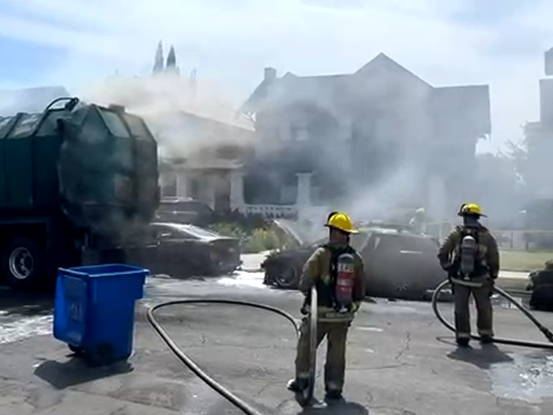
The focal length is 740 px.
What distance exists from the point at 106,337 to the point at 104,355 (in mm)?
170

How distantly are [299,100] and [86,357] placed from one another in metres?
27.5

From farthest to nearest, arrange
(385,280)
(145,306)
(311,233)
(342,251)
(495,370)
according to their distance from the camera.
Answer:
(311,233), (385,280), (145,306), (495,370), (342,251)

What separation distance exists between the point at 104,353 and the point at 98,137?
675cm

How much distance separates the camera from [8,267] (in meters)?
13.4

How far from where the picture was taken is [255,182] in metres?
33.7

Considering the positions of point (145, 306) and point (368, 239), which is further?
point (368, 239)

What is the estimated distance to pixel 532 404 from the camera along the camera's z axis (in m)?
6.14

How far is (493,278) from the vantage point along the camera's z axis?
8.61m

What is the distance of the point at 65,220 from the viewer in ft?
42.1

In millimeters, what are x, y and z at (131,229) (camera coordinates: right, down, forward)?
(-2720, 411, 13940)

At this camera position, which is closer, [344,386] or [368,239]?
[344,386]

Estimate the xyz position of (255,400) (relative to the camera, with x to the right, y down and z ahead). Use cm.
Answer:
(-17, 160, 615)

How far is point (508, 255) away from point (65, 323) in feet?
53.2

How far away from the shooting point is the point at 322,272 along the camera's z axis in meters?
6.10

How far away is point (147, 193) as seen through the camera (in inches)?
564

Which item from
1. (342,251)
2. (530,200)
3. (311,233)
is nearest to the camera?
(342,251)

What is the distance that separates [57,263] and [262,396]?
24.8 ft

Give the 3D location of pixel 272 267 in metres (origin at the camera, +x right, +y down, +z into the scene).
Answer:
(-0.07, 1.19, 14.59)

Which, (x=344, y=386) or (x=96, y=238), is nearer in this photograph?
(x=344, y=386)

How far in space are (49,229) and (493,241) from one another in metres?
7.63

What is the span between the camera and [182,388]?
6444 mm

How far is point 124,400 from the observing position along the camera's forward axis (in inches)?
239
